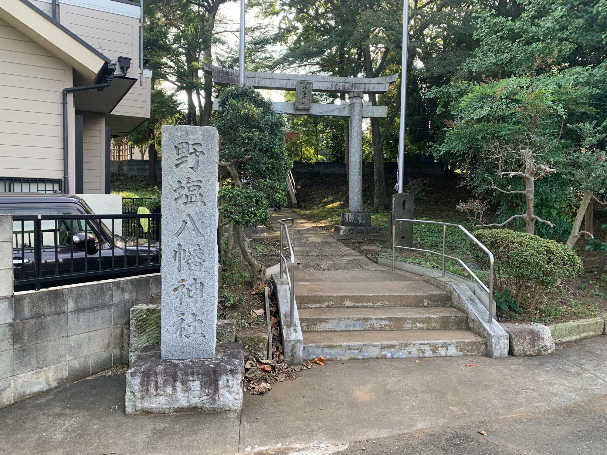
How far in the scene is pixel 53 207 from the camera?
523 cm

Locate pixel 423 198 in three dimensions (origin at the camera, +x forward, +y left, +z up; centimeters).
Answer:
(2069, -587, 143)

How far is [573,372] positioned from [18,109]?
8937mm

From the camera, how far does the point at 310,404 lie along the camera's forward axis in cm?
407

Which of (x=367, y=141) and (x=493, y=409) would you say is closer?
(x=493, y=409)

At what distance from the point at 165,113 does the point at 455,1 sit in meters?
13.8

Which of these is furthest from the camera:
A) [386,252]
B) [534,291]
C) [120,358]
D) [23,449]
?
[386,252]

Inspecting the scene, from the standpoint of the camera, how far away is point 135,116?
38.6ft

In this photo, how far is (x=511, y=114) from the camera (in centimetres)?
878

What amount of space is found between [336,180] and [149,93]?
49.0ft

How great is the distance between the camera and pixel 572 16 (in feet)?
30.0

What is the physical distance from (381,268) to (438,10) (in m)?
12.6

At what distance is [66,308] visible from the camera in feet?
14.4

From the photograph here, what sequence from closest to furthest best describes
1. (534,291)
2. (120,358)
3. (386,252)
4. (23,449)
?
1. (23,449)
2. (120,358)
3. (534,291)
4. (386,252)

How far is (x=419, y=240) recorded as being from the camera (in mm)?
11078

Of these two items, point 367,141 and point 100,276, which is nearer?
point 100,276

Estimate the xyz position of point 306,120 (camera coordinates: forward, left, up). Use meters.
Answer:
(24.27, -0.17, 6.16)

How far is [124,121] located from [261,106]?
7.25 metres

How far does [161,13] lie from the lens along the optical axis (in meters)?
20.0

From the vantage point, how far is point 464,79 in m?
13.5

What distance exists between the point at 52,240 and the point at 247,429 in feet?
10.2

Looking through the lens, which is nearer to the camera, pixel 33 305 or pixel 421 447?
pixel 421 447

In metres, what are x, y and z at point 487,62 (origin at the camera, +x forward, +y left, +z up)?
(9.95, -4.34, 3.88)
